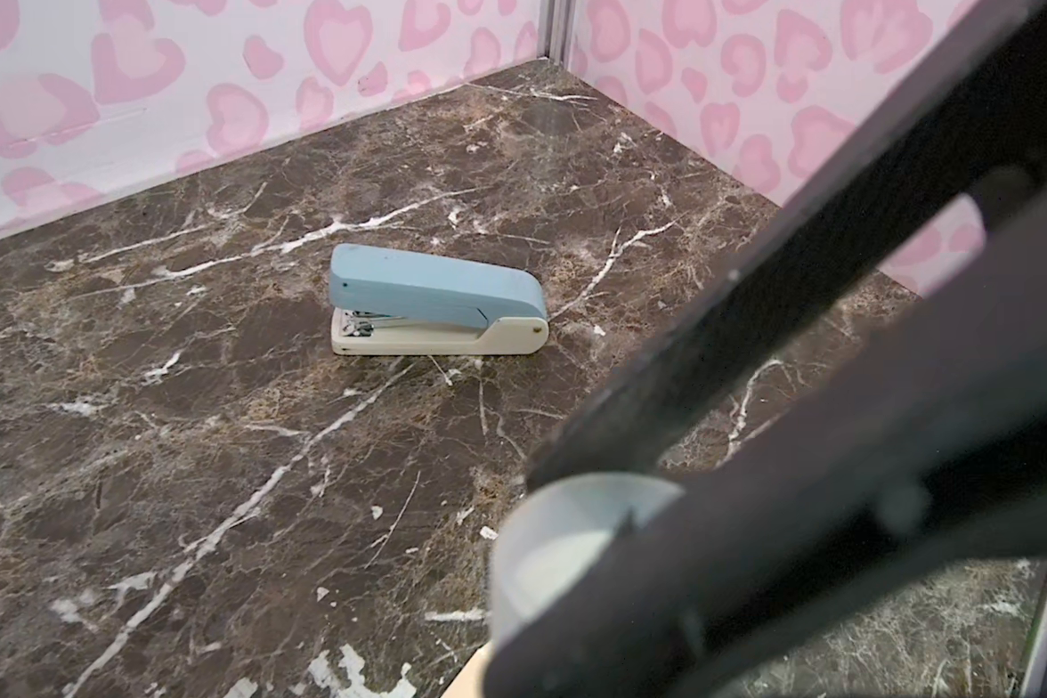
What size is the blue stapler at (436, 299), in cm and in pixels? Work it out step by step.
Real span ≈ 14.1 cm
Opposite edges: (329, 299), (544, 301)
Apparent span = √((544 - 329)² + (301 - 299)²) = 215 px
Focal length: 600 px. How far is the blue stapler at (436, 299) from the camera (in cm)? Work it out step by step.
Distance = focal length × real span / apparent span = 600 × 14.1 / 215 = 39.3 cm
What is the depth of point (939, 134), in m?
0.06
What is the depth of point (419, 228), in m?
0.52
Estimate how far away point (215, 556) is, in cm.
32.9
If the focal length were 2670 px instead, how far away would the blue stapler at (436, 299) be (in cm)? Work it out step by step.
Distance = focal length × real span / apparent span = 2670 × 14.1 / 215 = 175.1 cm
